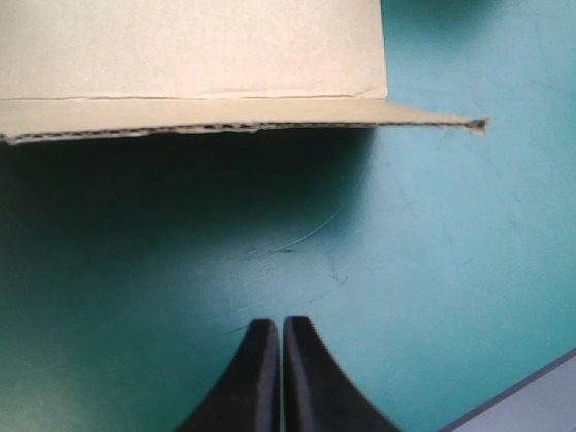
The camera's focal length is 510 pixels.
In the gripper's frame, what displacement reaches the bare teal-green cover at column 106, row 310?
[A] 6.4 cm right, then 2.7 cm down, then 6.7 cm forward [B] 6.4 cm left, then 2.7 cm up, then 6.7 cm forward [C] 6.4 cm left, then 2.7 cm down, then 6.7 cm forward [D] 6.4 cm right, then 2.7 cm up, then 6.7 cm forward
C
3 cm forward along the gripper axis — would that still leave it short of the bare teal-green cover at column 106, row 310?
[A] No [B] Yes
B
